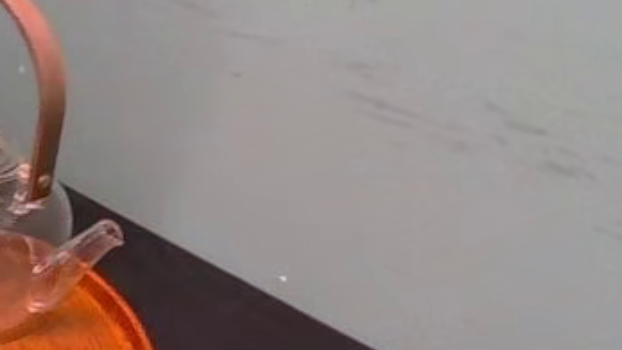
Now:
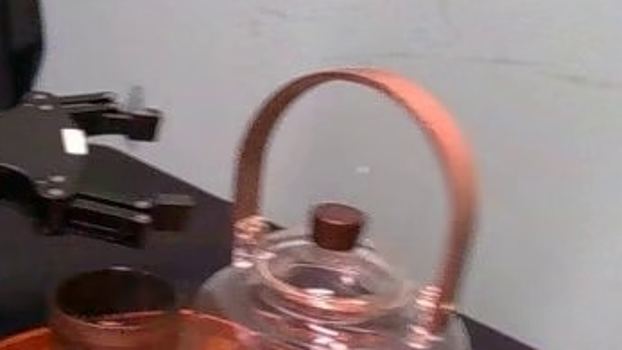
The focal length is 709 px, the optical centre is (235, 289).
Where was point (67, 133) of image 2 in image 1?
out of view
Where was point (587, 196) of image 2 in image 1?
[198, 107]
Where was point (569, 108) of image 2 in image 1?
[186, 31]
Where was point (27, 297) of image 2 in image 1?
out of view
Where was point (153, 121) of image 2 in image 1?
out of view
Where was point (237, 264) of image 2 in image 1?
out of view
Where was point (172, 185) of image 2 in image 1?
out of view
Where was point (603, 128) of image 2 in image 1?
[209, 51]
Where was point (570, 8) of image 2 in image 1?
out of view
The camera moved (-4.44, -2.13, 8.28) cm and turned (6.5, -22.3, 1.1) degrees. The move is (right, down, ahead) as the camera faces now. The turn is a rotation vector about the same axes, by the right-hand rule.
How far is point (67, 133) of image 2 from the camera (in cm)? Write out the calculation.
Same point in image 1: out of view, so can't triangulate
Depth: about 37.5 cm
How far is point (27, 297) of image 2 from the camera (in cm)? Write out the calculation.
Same point in image 1: out of view, so can't triangulate
Depth: about 51.2 cm
